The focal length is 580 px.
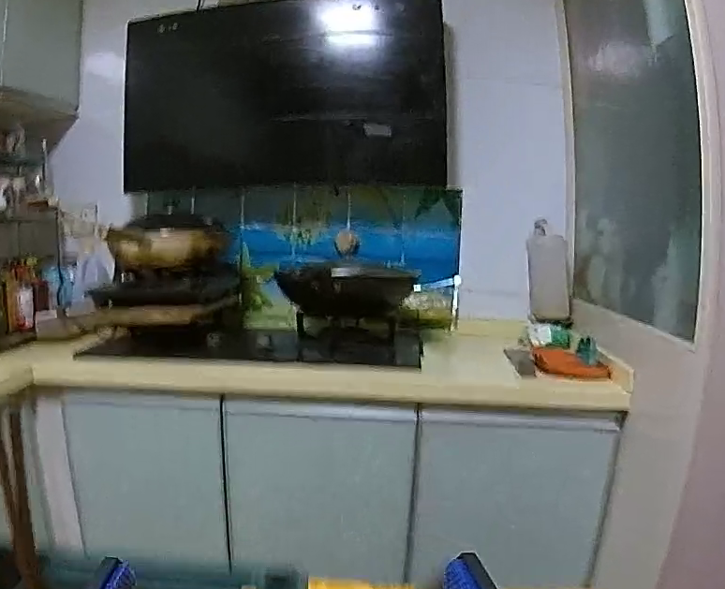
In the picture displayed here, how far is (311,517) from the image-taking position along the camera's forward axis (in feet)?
3.434

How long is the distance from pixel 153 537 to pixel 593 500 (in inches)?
35.84

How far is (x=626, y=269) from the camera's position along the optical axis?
108.0 centimetres

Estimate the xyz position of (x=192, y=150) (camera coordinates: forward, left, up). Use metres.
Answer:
(1.446, 0.429, 0.393)

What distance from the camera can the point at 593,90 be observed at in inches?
49.67

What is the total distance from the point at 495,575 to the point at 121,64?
1.700 meters

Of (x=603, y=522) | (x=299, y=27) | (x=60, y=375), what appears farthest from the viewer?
(x=299, y=27)

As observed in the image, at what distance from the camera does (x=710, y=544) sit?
697mm

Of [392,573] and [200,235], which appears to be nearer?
[392,573]

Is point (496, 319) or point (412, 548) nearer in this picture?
point (412, 548)

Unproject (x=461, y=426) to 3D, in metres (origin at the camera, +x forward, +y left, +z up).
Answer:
(1.003, -0.179, -0.229)

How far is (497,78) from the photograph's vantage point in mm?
1488

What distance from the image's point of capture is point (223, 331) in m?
1.400

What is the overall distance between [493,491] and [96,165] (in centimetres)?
142.2

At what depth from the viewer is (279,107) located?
4.649 feet

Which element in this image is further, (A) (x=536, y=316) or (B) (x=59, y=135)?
(B) (x=59, y=135)

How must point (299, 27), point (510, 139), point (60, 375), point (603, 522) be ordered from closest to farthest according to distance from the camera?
point (603, 522) → point (60, 375) → point (299, 27) → point (510, 139)

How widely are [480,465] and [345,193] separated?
83.7 cm

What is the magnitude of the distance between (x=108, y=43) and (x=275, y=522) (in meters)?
1.490

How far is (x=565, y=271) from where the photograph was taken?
1.409 meters

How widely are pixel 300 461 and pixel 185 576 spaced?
30.78 inches

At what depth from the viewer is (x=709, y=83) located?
2.172 feet

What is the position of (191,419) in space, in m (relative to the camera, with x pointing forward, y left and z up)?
(1.050, 0.326, -0.235)
